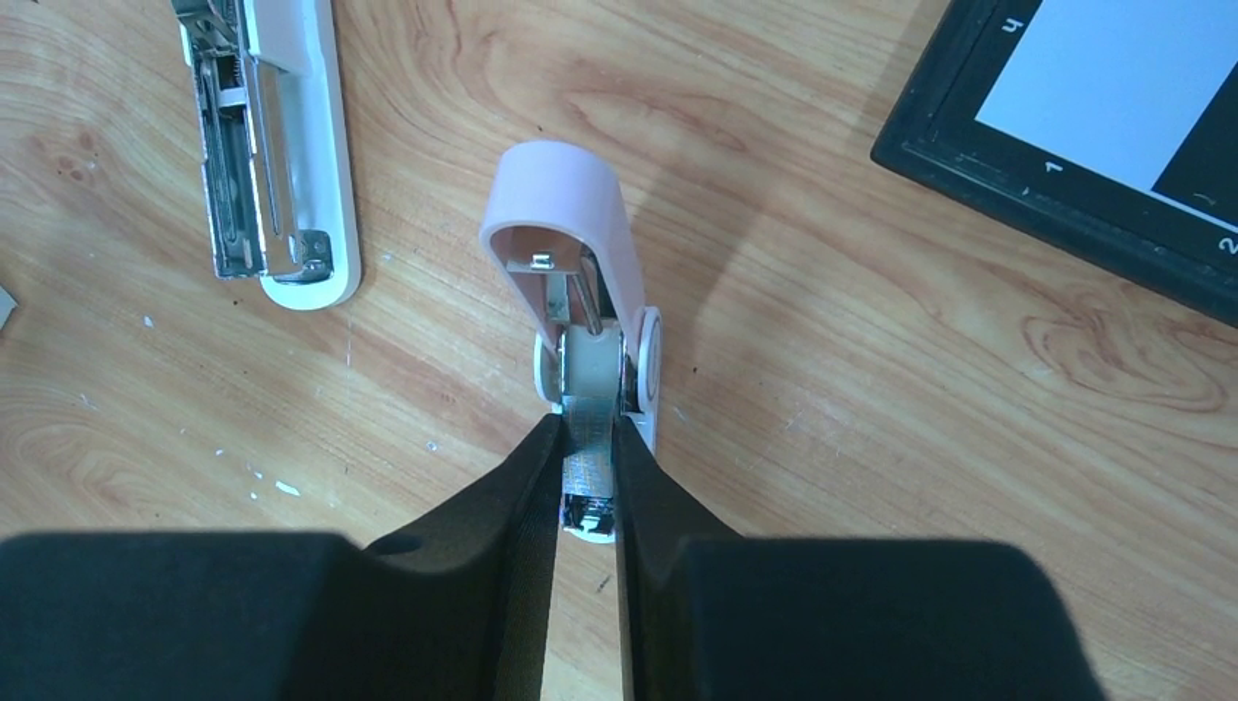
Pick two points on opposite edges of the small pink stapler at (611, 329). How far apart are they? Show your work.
Real size ≈ 3.0 cm
Endpoints: (535, 351), (658, 316)
Apparent size = √((658 − 535)² + (351 − 316)²) = 128 px
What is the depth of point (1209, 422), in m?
0.144
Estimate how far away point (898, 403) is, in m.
0.157
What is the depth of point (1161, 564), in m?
0.150
